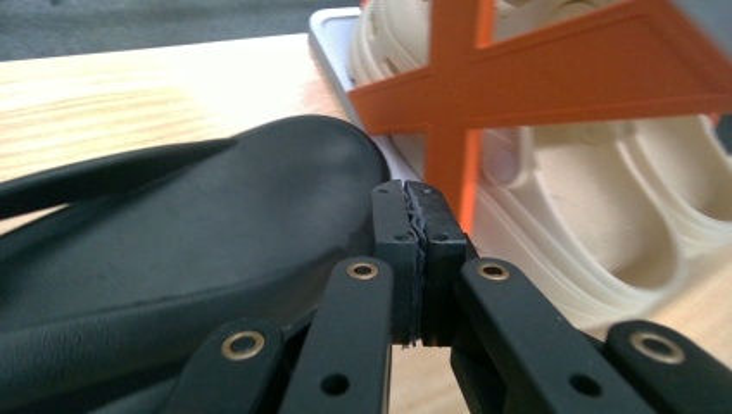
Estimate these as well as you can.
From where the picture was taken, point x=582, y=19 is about eleven centimetres away.
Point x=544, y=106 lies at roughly twelve centimetres from the camera.
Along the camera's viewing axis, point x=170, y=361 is fourteen centimetres out.
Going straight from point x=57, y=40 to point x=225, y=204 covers one hundred seventeen centimetres.
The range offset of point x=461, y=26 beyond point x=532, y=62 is two centimetres.
